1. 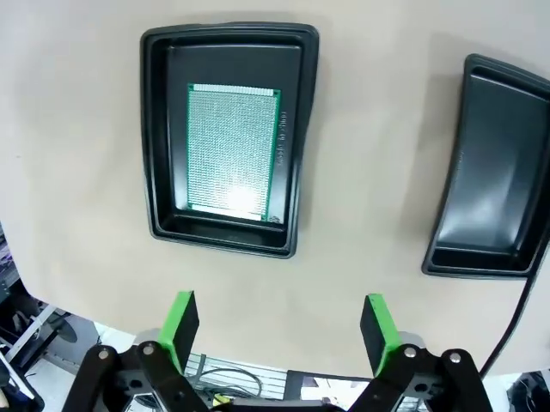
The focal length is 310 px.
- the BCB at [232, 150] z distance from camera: 0.26 m
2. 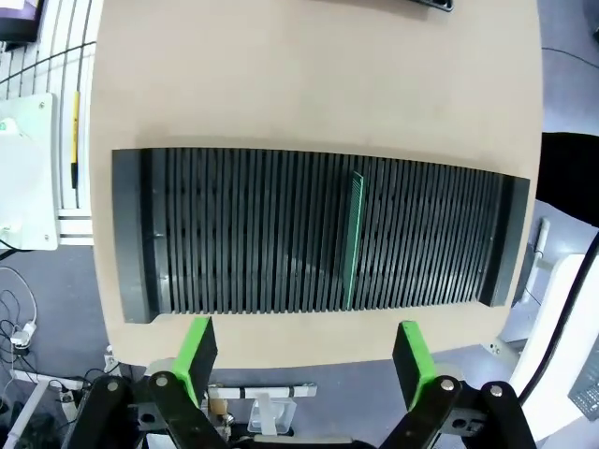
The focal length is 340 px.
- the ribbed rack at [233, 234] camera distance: 0.34 m
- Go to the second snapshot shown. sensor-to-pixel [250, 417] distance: 1.54 m
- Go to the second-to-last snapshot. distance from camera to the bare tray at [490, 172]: 0.23 m
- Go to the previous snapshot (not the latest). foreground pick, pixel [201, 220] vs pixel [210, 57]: pixel [210, 57]
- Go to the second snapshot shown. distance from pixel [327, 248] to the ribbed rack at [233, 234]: 0.10 m
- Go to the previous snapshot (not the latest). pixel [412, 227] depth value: 0.27 m
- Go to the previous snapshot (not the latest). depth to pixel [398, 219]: 0.27 m
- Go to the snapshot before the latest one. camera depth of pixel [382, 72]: 0.22 m
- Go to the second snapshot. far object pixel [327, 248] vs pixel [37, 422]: pixel [37, 422]
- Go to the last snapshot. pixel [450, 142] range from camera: 0.38 m
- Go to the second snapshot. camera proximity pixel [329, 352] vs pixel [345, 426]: pixel [329, 352]
